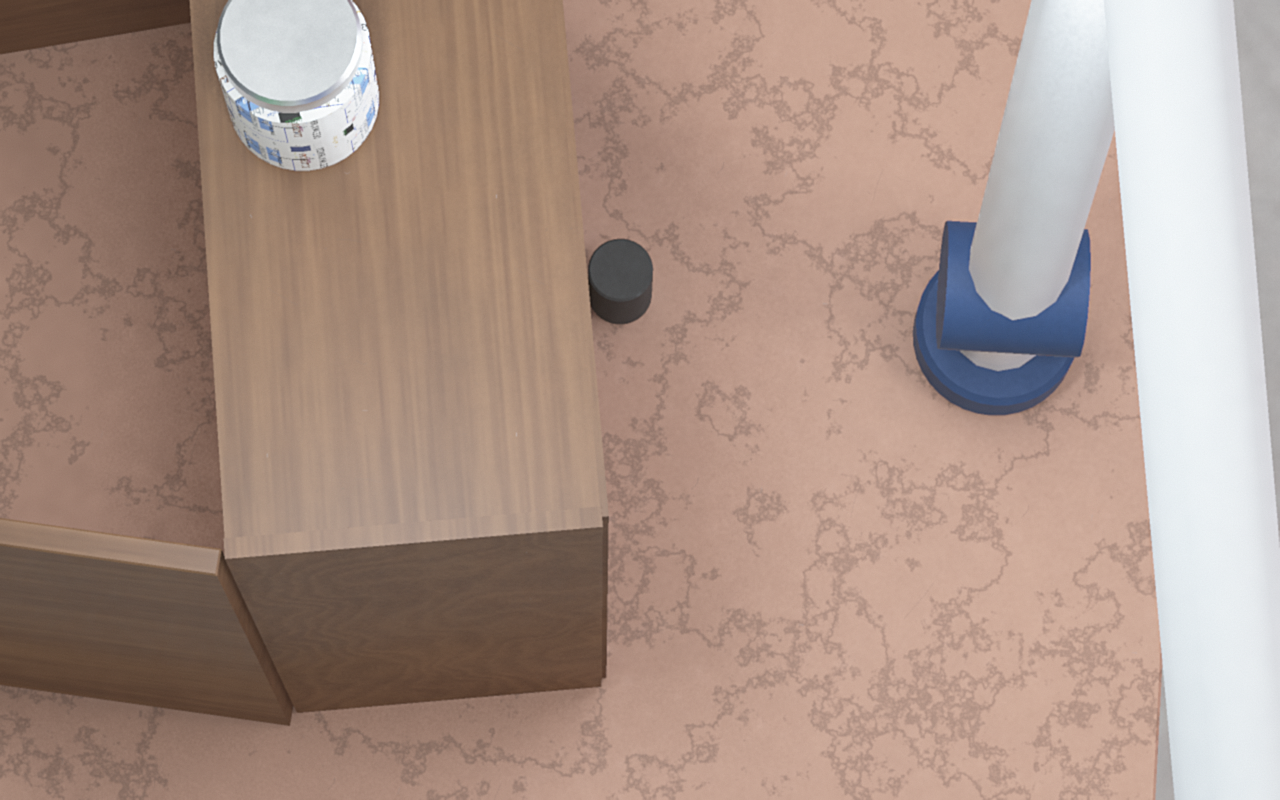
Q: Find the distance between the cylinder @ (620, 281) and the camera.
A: 2.42 metres
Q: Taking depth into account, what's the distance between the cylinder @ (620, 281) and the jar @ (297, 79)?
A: 0.55 metres
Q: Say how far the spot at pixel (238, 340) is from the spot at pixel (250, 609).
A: 0.18 metres
